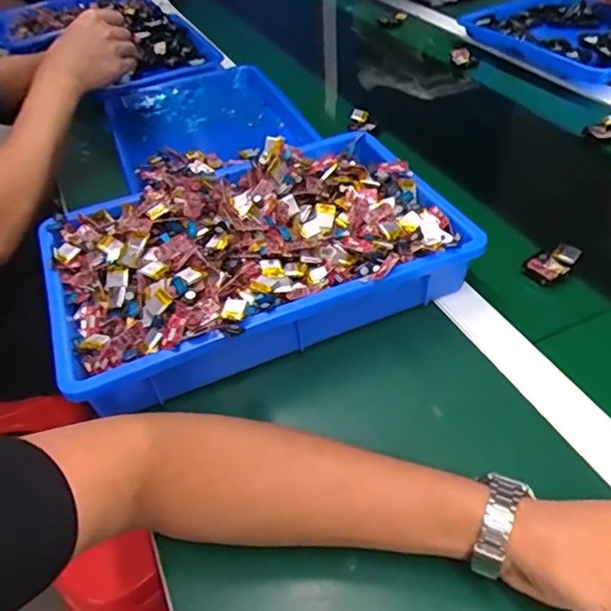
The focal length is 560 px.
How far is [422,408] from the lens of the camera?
1.449 ft

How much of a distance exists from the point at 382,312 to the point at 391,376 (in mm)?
65

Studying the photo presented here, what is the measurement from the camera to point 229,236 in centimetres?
49.0

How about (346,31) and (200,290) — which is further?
(346,31)

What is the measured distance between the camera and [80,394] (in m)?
0.412

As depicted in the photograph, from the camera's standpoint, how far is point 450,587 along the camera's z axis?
34.6cm

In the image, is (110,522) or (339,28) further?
(339,28)

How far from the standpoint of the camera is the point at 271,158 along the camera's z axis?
582mm

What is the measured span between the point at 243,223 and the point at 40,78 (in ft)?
1.362

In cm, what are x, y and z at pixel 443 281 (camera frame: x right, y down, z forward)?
(12.3, -2.1, 50.4)

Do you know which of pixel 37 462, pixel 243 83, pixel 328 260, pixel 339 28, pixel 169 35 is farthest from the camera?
pixel 339 28

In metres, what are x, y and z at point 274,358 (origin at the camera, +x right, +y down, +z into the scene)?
(-0.026, 0.046, 0.484)

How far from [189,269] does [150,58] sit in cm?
69.1

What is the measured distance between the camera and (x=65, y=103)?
729 mm

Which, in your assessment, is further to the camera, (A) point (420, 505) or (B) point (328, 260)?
(B) point (328, 260)

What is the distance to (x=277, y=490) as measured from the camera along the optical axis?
33.7 cm

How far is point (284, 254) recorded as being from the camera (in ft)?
1.608

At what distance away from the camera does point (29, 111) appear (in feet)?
2.431

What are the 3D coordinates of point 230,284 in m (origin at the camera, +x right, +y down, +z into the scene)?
(-0.062, -0.018, 0.464)

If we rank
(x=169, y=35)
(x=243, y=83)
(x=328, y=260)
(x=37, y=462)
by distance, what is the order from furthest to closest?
(x=169, y=35)
(x=243, y=83)
(x=328, y=260)
(x=37, y=462)

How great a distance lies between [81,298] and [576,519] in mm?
405

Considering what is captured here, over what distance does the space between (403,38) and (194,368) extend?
900mm

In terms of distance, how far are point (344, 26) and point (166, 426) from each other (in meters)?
1.272
